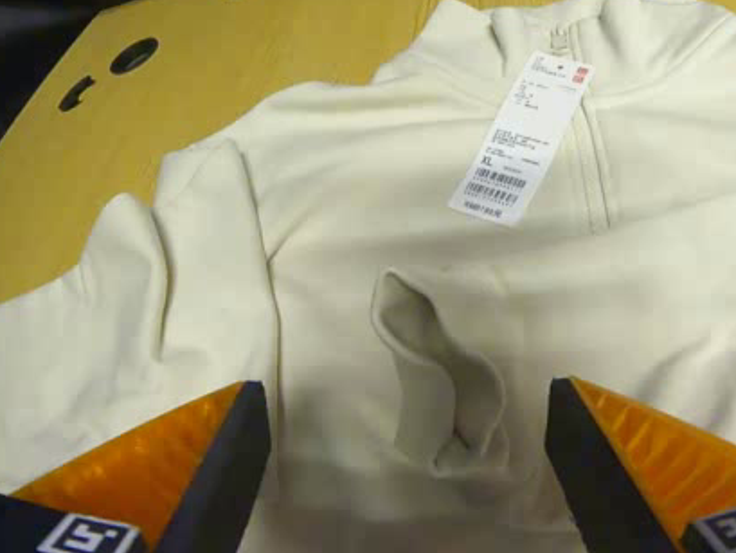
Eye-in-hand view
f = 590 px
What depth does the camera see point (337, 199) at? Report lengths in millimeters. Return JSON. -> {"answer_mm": 303}
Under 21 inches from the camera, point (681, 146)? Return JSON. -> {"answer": true}
